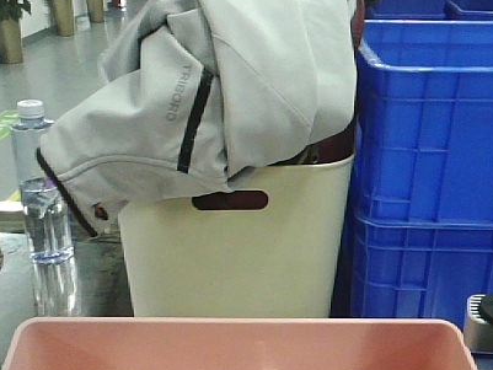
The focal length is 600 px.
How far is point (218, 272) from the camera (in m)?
0.641
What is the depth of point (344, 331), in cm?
45.1
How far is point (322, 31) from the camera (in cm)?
54.4
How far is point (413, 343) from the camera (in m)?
0.463
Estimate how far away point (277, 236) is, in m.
0.623
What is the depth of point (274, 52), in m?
0.492
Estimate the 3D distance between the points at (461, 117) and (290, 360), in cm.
29.6
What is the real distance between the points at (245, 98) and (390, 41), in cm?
44.3
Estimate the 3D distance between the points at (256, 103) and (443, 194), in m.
0.240
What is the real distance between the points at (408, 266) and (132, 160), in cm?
32.3
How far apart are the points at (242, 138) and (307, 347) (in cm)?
17.2
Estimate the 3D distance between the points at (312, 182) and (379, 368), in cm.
20.2
